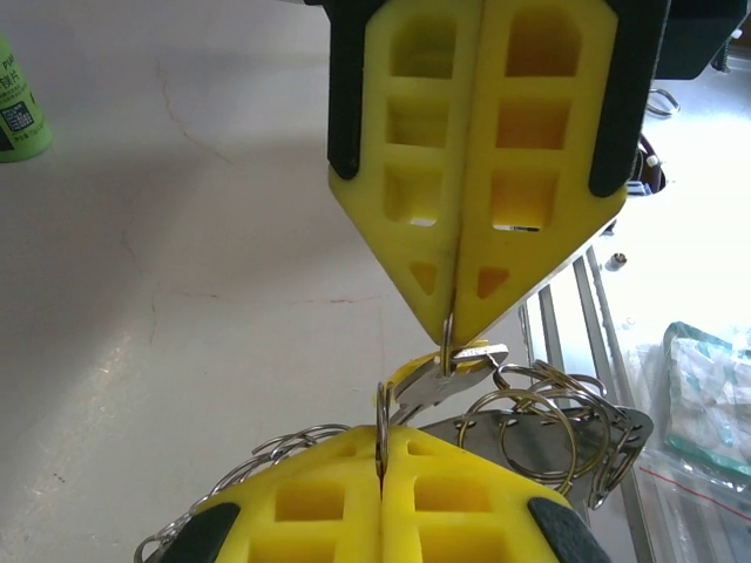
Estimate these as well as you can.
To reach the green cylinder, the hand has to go left.
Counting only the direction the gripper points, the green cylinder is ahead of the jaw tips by 263 mm.
